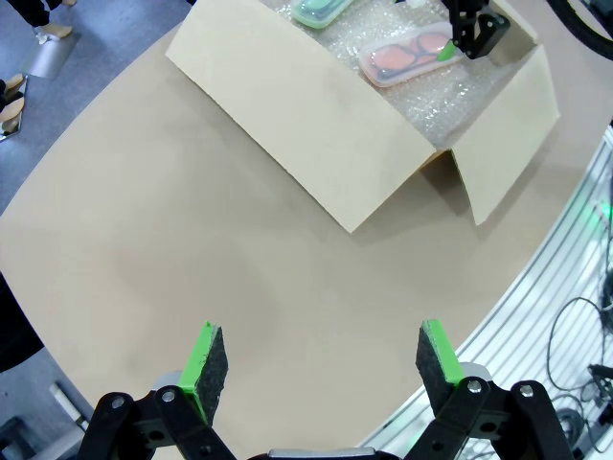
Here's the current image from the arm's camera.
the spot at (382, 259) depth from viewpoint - 41 centimeters
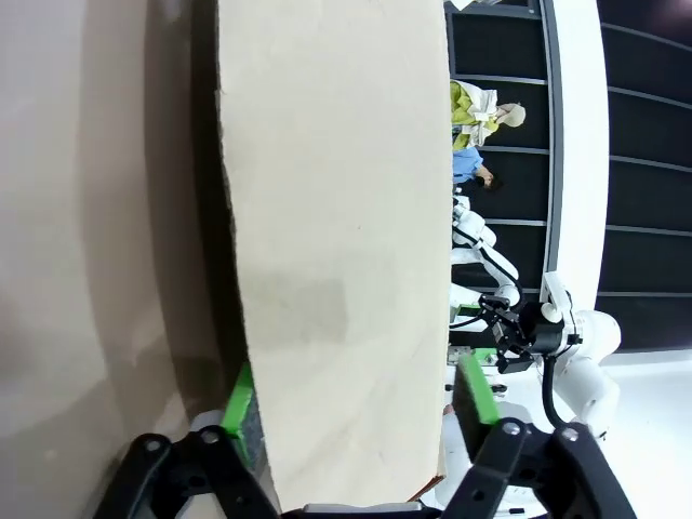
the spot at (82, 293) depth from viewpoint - 9 centimeters
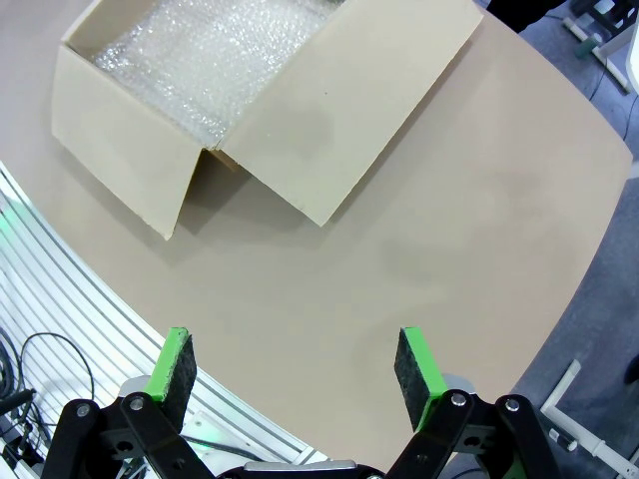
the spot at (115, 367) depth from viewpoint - 53 centimeters
